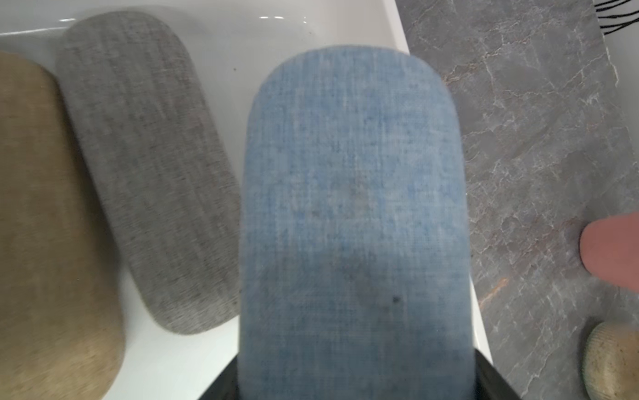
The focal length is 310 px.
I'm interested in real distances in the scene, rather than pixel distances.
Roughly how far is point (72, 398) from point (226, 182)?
0.350 feet

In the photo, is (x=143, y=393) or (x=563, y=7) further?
(x=563, y=7)

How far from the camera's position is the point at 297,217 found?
0.08m

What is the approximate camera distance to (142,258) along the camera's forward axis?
160 mm

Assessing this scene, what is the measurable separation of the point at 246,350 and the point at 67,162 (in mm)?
136

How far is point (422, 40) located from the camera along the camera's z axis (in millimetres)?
252

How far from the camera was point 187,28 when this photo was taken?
0.20 meters

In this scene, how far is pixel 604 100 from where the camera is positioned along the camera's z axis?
308mm

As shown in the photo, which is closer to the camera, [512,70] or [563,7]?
[512,70]

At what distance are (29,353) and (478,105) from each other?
321 millimetres

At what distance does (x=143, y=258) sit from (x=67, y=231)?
3.2 centimetres

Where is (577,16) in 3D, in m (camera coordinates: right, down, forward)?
(0.294, -0.196, 0.305)

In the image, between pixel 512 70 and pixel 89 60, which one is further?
pixel 512 70

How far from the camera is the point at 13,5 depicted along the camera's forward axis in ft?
0.55

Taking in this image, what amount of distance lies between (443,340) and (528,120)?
29.0 centimetres

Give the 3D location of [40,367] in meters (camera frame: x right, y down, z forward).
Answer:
(-0.114, 0.064, 0.149)

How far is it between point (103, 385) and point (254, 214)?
134mm

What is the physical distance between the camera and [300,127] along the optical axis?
7.8 cm

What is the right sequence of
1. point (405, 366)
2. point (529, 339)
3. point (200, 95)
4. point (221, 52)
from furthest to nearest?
point (529, 339) > point (221, 52) > point (200, 95) > point (405, 366)

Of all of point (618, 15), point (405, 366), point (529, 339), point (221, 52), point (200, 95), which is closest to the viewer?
point (405, 366)

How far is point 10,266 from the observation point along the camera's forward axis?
0.15 meters

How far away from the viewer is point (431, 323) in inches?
2.84

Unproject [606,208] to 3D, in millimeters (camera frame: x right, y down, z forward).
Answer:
(313, 9, 297)
